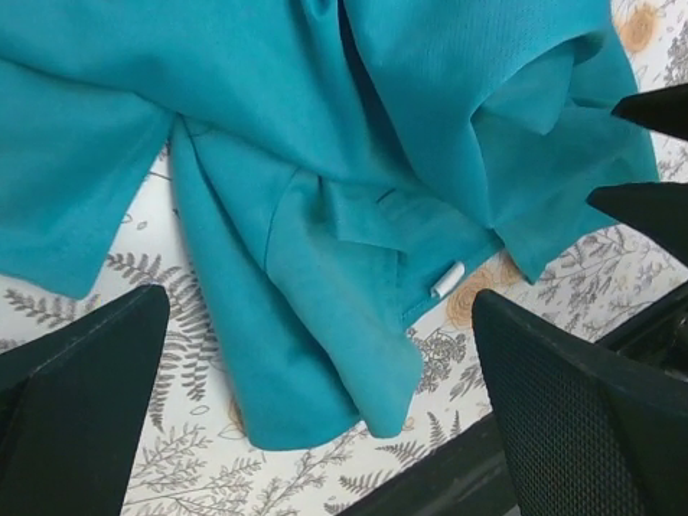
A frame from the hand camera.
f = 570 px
What's nearer the camera in this picture, pixel (431, 175) or pixel (434, 415)? Tell me briefly.
Answer: Pixel (431, 175) is the nearer one.
What distance separates pixel (632, 254) from the camera? Tell me briefly.
Answer: Close to 45.8 centimeters.
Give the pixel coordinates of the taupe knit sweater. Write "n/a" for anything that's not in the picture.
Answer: n/a
Can you see the small white label?
Answer: yes
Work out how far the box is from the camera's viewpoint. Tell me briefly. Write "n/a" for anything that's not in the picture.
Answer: n/a
